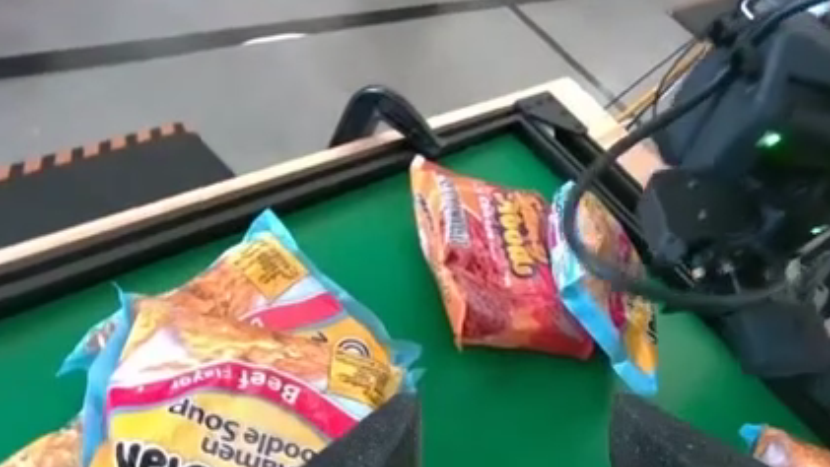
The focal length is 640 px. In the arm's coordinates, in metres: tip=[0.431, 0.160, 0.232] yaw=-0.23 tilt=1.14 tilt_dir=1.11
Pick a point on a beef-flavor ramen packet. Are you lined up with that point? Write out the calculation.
Beef-flavor ramen packet: pixel (233, 371)
Going straight down, the gripper lands: below the picture
Offset right in the picture ≈ -0.041 m
Offset up in the picture ≈ 0.099 m
Picture right, in the arm's axes = (cos(yaw), sin(yaw)) = (cos(-0.23), sin(-0.23)) = (0.974, -0.228)
Picture up, in the arm's axes = (-sin(yaw), cos(yaw)) = (0.228, 0.974)
Move = offset right · picture right + offset up · picture up = -0.041 · (0.974, -0.228) + 0.099 · (0.228, 0.974) = (-0.017, 0.106) m
New position = tip + move = (0.431, 0.160) + (-0.017, 0.106) = (0.414, 0.266) m
Length of the move = √((-0.017)² + 0.106²) = 0.107 m
Lined up (within 0.02 m)? 0.107 ≥ 0.02, so no
